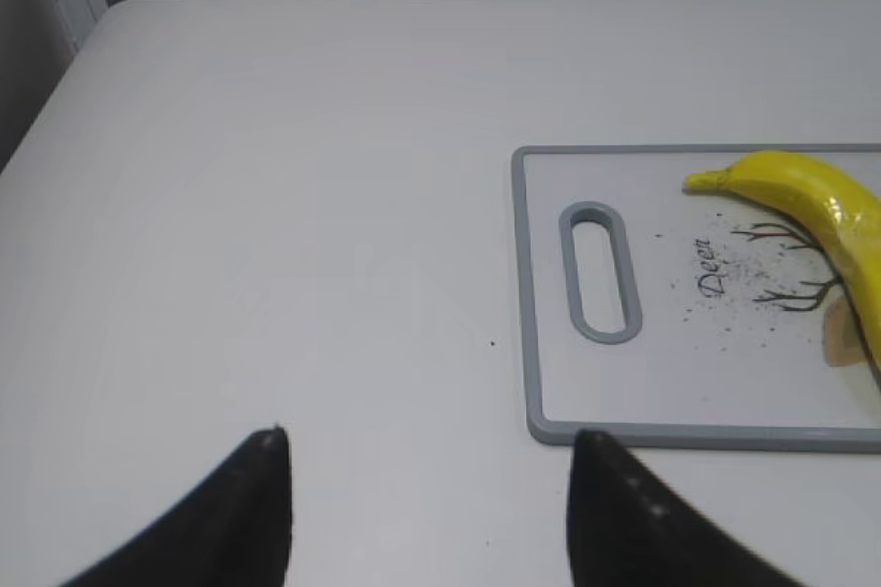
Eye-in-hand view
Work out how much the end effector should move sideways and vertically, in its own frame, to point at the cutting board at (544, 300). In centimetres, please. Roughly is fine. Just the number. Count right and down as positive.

[7, 8]

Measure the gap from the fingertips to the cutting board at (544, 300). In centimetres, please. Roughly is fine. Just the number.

31

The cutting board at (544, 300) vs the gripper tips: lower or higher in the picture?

higher

